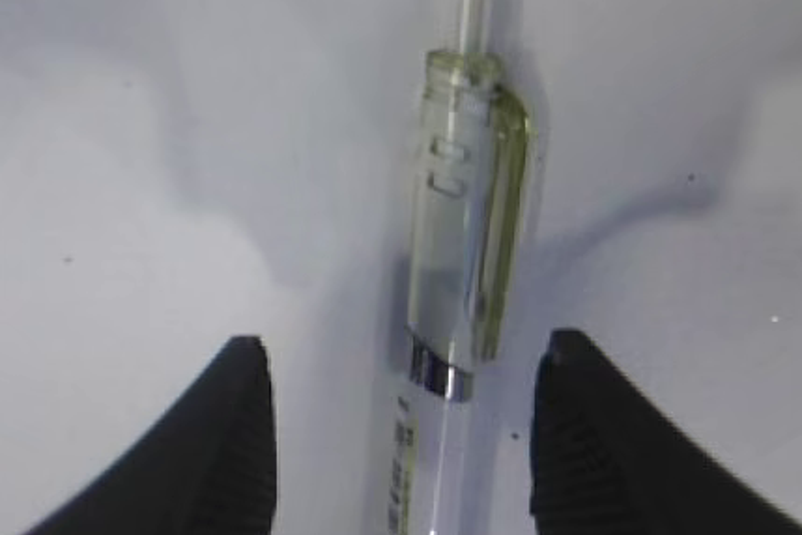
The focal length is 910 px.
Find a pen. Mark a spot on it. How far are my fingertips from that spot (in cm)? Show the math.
Where the fingertips would meet: at (399, 358), depth ~ 12.1 cm
Pen: at (475, 126), depth ~ 12.8 cm
Forward = object depth - fingertip depth = 12.8 - 12.1 = 0.7 cm
Right of the fingertips ~ 1.1 cm
Down from the fingertips ~ -3.1 cm
Distance = sqrt(forward**2 + right**2 + down**2) = sqrt(0.7**2 + 1.1**2 + (-3.1)**2) = 3.4 cm
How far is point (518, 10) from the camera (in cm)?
13.2
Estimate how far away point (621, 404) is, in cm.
9.6
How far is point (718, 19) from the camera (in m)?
0.13
